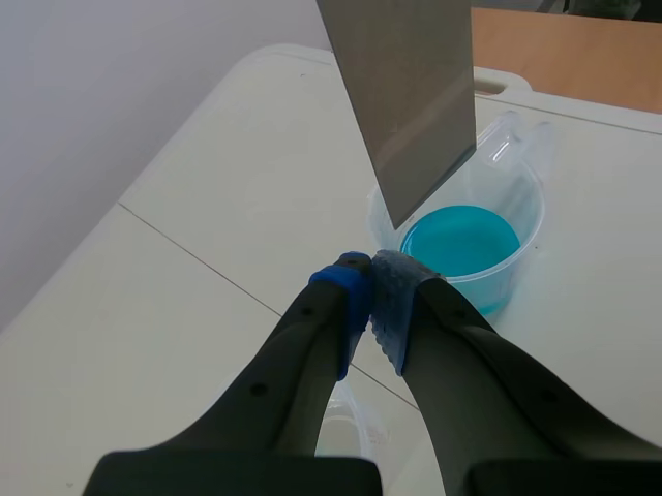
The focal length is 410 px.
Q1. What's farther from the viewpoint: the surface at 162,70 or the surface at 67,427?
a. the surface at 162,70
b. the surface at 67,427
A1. a

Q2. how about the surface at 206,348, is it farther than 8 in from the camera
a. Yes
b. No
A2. a

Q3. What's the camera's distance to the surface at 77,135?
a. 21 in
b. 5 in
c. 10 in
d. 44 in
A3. a

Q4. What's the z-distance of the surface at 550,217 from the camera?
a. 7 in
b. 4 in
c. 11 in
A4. c

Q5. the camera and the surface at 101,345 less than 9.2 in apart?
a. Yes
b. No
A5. b

